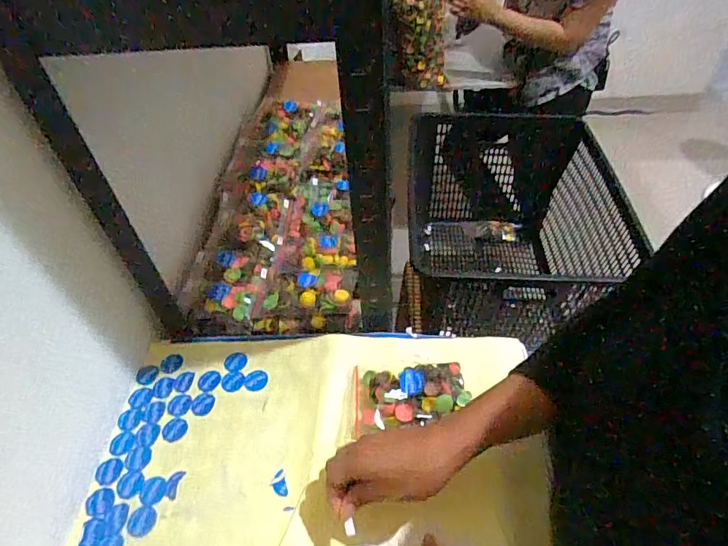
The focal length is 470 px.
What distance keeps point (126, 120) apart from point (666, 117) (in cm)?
249.1

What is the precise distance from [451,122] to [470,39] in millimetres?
207

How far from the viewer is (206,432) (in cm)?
51.9

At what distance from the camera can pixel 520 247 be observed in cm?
120.5

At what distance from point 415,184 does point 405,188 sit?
0.110 ft

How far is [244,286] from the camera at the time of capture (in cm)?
64.2

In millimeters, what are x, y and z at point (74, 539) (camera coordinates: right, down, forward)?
(-280, 258, 450)

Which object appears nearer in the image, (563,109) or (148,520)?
(148,520)

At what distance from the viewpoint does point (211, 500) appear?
467mm

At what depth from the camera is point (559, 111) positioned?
50.11 inches

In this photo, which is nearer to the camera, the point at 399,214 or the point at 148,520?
the point at 148,520

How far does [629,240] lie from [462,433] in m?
0.93

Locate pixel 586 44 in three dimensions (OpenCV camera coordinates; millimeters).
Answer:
(552, -567, 1156)

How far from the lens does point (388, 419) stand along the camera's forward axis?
1.610ft

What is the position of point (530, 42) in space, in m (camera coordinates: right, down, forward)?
(0.418, -0.580, 1.173)

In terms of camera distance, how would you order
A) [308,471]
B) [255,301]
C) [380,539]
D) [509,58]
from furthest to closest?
[509,58] > [255,301] > [308,471] > [380,539]

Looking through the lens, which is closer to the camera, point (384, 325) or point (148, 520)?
point (148, 520)

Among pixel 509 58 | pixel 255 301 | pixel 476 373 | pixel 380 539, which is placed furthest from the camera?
pixel 509 58

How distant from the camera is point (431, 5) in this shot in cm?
109.5

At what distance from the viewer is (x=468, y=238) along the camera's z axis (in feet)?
3.95

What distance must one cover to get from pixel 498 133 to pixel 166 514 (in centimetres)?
117.0

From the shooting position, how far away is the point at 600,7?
1.10m

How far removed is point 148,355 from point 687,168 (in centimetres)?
264.3
